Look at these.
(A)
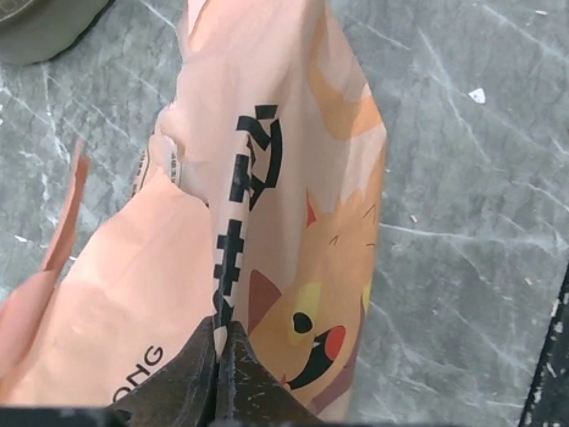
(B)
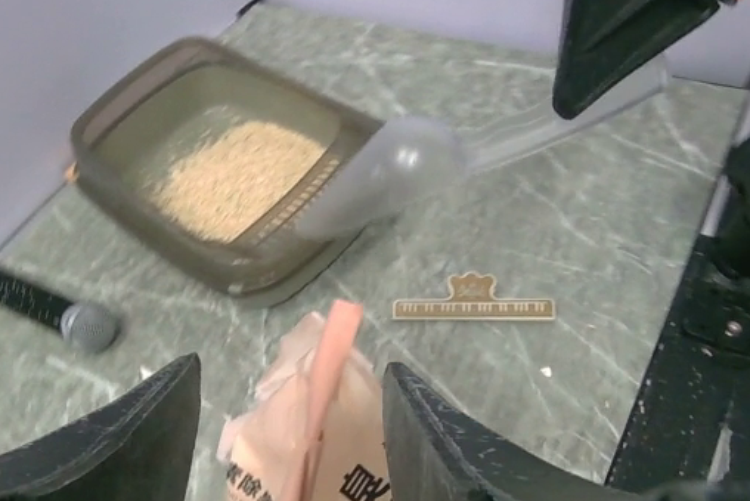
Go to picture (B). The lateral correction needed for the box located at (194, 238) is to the left.
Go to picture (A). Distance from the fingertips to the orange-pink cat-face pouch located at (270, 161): 5.3 cm.
